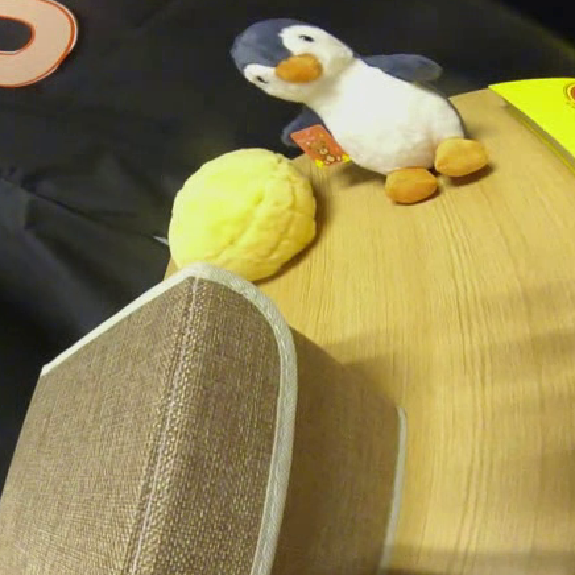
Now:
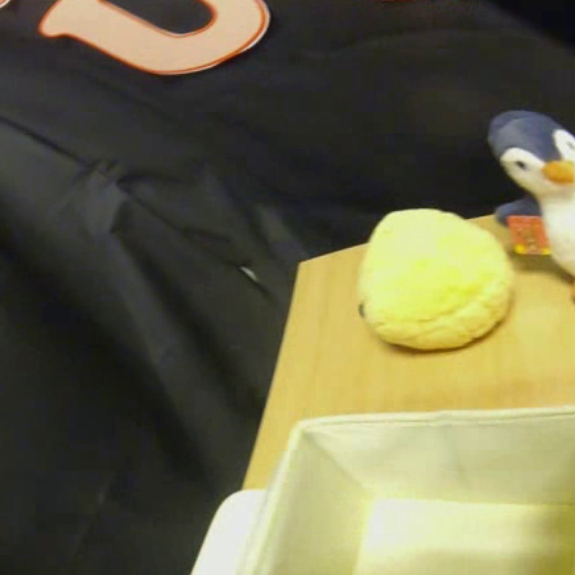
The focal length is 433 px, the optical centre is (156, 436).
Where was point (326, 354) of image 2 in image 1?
hidden
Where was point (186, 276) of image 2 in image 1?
[102, 254]
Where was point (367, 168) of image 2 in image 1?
[243, 121]
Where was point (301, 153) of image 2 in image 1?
[167, 123]
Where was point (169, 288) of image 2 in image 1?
[88, 268]
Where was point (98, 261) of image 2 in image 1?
[17, 256]
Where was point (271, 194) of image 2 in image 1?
[161, 165]
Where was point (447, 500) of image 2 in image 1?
hidden
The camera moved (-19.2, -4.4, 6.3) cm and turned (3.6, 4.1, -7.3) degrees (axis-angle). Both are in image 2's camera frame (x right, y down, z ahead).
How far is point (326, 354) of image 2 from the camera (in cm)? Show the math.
Match in image 1: hidden, so can't triangulate
Depth by eye ≈ 51.4 cm
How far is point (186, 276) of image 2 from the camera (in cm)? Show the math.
Match in image 1: (102, 254)
Lens distortion: too large to triangulate
Depth by eye ≈ 84.6 cm
